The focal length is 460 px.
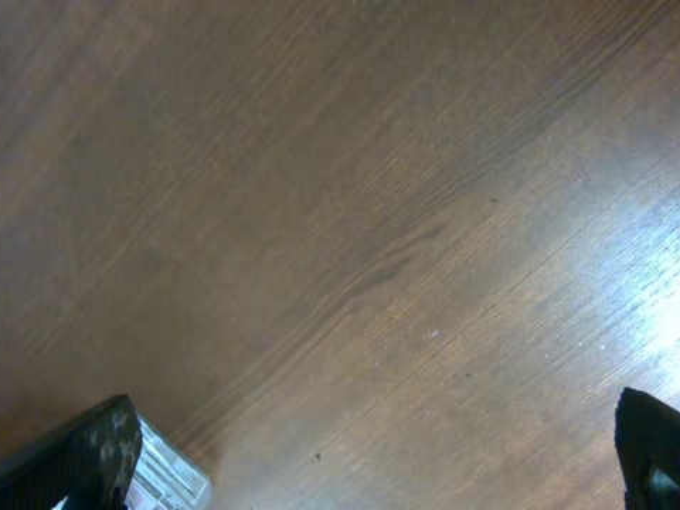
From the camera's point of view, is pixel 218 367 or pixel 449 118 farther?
pixel 218 367

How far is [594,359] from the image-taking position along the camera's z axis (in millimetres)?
364

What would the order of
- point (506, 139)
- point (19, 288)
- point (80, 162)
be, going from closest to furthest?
point (506, 139) → point (80, 162) → point (19, 288)

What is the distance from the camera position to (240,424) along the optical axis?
41.8 cm

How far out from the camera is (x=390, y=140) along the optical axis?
360 mm

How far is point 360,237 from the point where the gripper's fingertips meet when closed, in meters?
0.286

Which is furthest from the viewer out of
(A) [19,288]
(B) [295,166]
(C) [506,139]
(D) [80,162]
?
(A) [19,288]

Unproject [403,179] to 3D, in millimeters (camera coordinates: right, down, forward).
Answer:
(50, -60, 363)

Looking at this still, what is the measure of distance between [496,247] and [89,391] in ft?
1.272

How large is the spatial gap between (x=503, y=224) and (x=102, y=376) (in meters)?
0.380

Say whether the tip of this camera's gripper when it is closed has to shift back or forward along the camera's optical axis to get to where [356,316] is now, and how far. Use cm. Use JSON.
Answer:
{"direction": "forward", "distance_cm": 29.2}

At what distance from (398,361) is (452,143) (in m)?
0.184

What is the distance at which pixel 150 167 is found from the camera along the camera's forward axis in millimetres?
392

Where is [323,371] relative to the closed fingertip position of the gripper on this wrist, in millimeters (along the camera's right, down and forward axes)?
(-18, 66, 304)

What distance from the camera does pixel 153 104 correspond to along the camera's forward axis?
38.3 cm

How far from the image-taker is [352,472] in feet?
1.347

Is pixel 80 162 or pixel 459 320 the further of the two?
pixel 80 162

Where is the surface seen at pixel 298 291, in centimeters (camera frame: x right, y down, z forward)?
(-3.5, 3.0, 39.0)

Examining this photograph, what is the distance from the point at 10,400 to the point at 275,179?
337 mm

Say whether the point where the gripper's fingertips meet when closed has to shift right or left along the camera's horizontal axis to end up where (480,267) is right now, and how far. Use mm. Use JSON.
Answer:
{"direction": "right", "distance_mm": 110}

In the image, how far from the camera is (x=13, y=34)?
1.285 feet

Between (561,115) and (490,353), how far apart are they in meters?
0.196

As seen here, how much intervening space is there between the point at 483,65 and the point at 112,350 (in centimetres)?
39.9

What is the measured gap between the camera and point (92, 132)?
395 millimetres

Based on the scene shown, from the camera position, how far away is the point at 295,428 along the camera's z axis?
41.1 cm

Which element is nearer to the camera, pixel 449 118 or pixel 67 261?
pixel 449 118

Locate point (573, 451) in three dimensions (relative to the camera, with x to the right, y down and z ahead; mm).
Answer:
(198, 166, 379)
